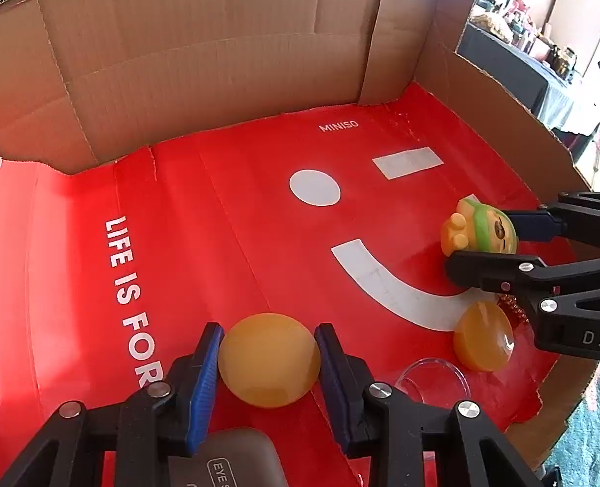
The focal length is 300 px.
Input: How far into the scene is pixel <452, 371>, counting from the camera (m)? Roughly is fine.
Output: That's 0.13 m.
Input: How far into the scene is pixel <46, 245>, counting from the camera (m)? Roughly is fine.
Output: Estimated at 0.12 m.
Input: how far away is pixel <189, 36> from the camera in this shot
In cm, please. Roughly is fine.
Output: Roughly 14 cm.
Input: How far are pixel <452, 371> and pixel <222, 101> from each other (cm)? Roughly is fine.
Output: They're about 21 cm apart.
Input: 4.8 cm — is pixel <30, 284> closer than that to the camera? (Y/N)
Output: N.
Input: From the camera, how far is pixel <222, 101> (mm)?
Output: It's about 186 mm away.
